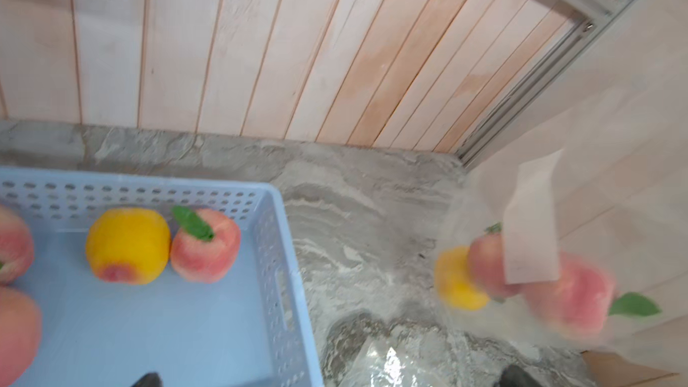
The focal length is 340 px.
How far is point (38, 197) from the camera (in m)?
0.32
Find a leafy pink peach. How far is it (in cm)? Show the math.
Position in the image: (205, 244)
Edges: (179, 228), (232, 265)
Size in pixels = sqrt((232 - 179)**2 + (265 - 228)**2) = 65 px
Actual size ~ 6.5 cm
Depth = focal length * actual size / size in pixels = 340 * 6.5 / 65 = 34.0 cm
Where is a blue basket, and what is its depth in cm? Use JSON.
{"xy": [296, 300], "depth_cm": 33.8}
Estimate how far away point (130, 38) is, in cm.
38.2
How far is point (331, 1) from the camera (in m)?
0.44
